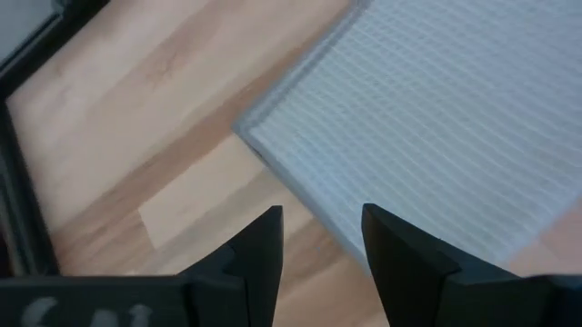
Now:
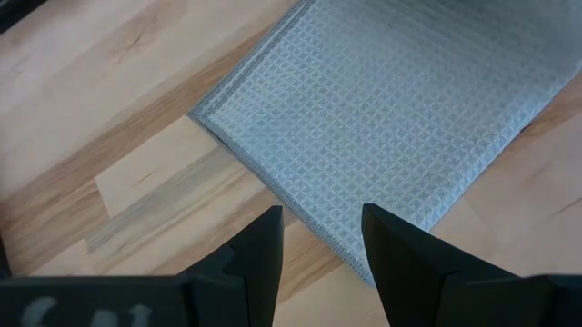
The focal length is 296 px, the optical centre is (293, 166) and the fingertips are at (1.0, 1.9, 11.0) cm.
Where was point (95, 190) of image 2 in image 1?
[138, 221]
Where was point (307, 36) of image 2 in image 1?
[360, 46]
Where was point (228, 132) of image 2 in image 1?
[272, 151]
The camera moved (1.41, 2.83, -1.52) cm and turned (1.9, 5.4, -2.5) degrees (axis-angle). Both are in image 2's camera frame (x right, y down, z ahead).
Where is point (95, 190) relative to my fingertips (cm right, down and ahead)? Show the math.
Match in image 1: (138, 221)
Lens distortion: small
Without the rotation = (138, 221) rotated by (-1.9, -5.4, 2.5) degrees = (97, 227)
Parallax in y = 227 − 190 = 37 px
Pixels from centre = 227 − 166 = 61 px
Depth = (focal length × move down − pixels from centre × move ahead) ÷ parallax = (296 × 2.83 − 61 × (-1.52)) ÷ 37 = (837.68 − (-92.72)) ÷ 37 = 930.4 ÷ 37 = 25.1 cm
Right of the camera ≈ -17.1 cm
Down from the camera ≈ 2.1 cm
Offset = (right, down, depth) − fingertips = (-17.1, 2.1, 25.1) − (1.0, 1.9, 11.0) = (-18.1, 0.2, 14.1) cm
Between the fingers? no
